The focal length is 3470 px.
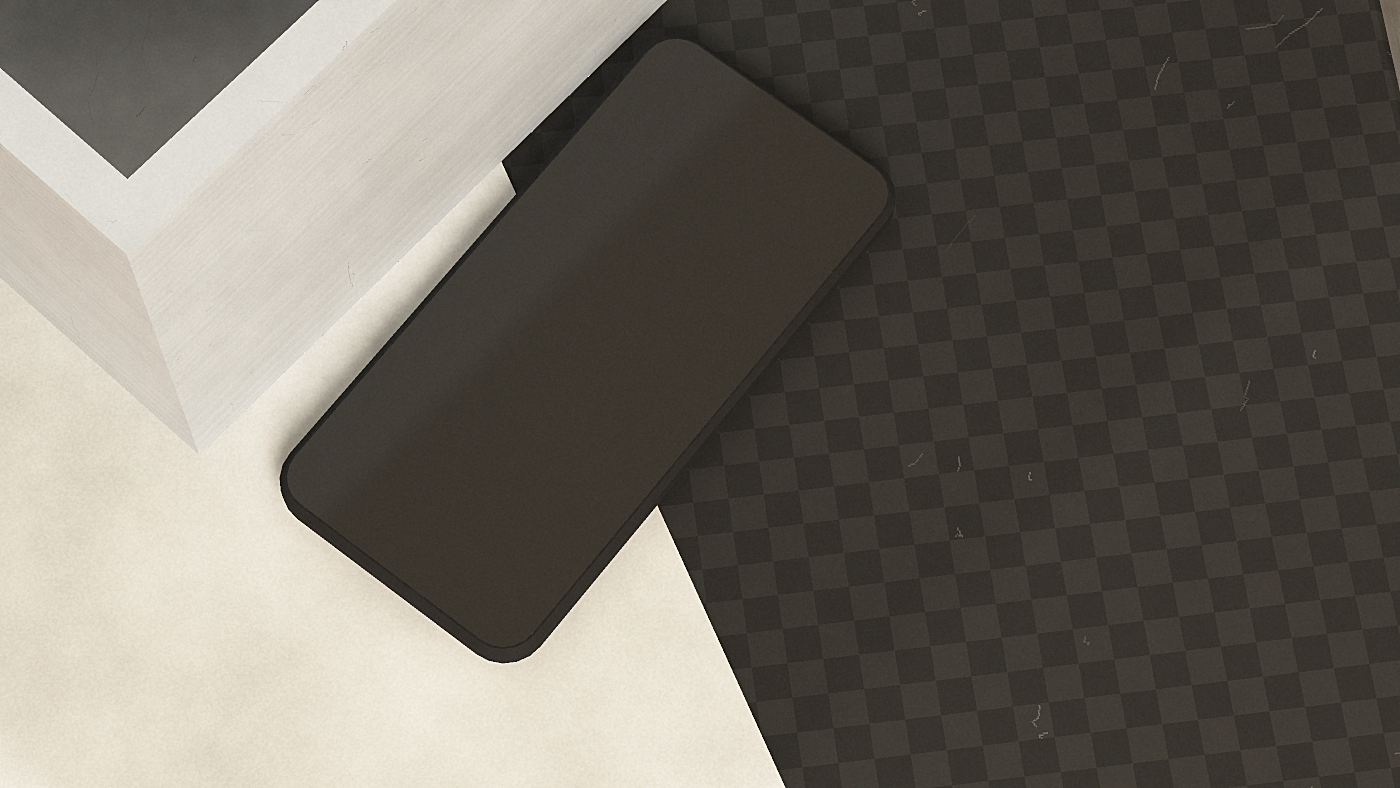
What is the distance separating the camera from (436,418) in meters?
0.834

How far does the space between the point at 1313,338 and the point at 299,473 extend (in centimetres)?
25.0

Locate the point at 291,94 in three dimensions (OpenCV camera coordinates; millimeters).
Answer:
(-87, -64, 742)

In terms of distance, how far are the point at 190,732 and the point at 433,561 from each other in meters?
0.069

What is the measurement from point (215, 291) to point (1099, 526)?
8.63 inches

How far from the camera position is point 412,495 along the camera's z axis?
82.7cm

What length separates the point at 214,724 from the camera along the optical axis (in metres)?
0.815

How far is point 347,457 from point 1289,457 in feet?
0.747

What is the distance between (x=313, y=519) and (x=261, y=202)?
9.4cm

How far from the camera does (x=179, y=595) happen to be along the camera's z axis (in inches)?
32.52

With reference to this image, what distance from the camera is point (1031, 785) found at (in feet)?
2.662

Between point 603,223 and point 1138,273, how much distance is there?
0.133 meters

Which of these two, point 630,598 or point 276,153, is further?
point 630,598

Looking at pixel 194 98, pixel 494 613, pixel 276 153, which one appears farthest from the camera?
pixel 194 98

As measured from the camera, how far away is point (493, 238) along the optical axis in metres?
0.852

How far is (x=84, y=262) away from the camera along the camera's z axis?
0.766 meters

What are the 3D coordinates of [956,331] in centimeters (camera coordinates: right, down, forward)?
(6.3, -1.5, 85.3)

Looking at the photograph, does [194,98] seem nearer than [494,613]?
No

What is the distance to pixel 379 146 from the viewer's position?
0.798m

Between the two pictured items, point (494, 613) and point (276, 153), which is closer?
point (276, 153)

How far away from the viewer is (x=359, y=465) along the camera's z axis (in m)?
0.830

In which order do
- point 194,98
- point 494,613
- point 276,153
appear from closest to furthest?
1. point 276,153
2. point 494,613
3. point 194,98

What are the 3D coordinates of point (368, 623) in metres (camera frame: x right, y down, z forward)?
(-0.079, 0.054, 0.824)
